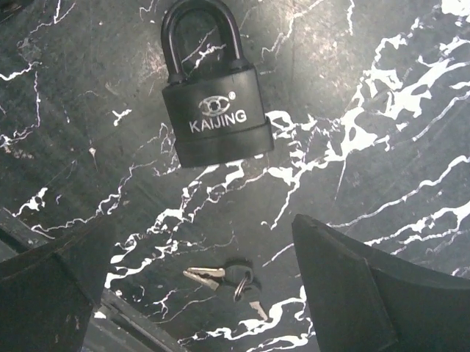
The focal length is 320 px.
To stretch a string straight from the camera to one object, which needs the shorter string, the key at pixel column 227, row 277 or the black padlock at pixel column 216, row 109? the black padlock
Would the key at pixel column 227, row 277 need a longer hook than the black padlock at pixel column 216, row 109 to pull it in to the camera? yes
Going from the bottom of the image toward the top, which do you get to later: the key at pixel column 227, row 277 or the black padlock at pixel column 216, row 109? the black padlock
